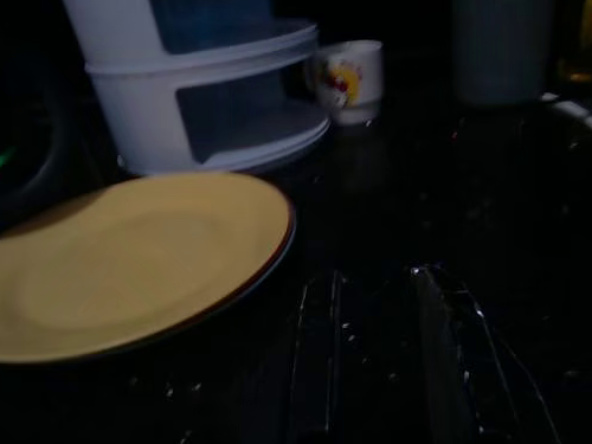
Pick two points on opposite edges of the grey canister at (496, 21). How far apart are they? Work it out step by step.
Real size ≈ 10.5 cm
Edges: (454, 21), (551, 21)
Size in the image = 551 − 454 = 97 px
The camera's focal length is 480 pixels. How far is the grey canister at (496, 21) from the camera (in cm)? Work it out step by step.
Depth = focal length × real size / size in the image = 480 × 10.5 / 97 = 52.0 cm
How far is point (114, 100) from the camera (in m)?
0.436
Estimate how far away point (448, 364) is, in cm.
7.7
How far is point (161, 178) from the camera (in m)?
0.412
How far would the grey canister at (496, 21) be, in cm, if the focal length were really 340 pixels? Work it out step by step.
Depth = focal length × real size / size in the image = 340 × 10.5 / 97 = 36.8 cm
